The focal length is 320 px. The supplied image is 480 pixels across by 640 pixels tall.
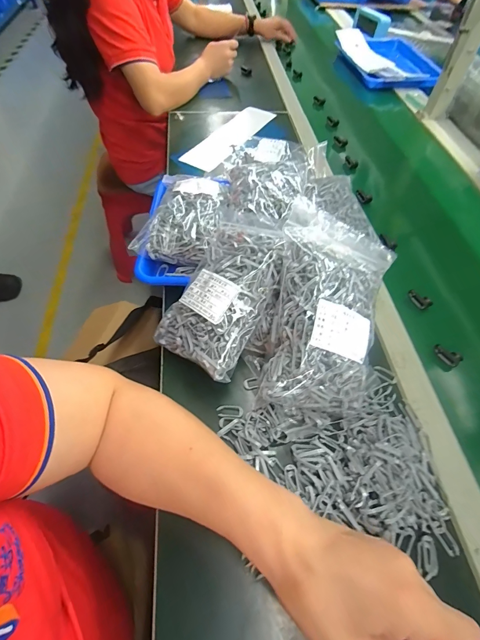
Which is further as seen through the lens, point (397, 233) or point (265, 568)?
point (397, 233)

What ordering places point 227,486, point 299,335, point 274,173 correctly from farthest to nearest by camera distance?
point 274,173 > point 299,335 > point 227,486

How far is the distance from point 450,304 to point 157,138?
38.95 inches

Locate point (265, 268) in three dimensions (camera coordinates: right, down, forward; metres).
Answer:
(0.030, -0.061, 0.379)

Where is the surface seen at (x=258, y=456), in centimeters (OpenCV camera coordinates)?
(2.0, 14.7, 34.9)

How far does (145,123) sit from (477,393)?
1179mm

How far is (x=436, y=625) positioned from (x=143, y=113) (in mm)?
1107

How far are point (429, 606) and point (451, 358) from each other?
314mm

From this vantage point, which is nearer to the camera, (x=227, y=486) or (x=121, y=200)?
(x=227, y=486)

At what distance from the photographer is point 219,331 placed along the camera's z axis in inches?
14.40

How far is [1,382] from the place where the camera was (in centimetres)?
22.7

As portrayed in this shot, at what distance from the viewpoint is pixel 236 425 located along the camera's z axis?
0.369m

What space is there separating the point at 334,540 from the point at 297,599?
44 millimetres

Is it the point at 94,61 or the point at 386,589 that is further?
the point at 94,61

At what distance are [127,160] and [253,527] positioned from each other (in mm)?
1076

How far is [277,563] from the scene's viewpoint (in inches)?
9.05

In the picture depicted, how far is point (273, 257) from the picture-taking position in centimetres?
38.0

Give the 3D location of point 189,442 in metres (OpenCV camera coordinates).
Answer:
(-0.046, 0.111, 0.294)

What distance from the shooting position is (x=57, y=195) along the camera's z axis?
1.932 metres

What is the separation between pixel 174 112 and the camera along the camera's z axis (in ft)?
2.574

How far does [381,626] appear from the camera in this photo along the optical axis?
20.2cm

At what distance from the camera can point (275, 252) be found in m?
0.380

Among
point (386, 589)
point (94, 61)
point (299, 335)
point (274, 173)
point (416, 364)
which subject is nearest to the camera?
point (386, 589)
